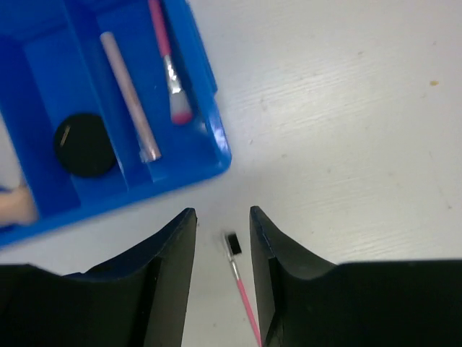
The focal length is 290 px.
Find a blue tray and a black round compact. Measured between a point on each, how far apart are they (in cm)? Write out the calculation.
Blue tray: pixel (56, 75), depth ≈ 28.3 cm
Black round compact: pixel (84, 151), depth ≈ 26.2 cm
Difference in the image plane ≈ 8.8 cm
Depth difference = 28.3 − 26.2 = 2.1 cm
Distance = √(difference in the image plane² + depth difference²) = √(8.8² + 2.1²) = 9.0 cm
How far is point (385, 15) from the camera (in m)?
0.264
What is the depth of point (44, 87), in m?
0.284
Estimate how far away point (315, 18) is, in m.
0.268
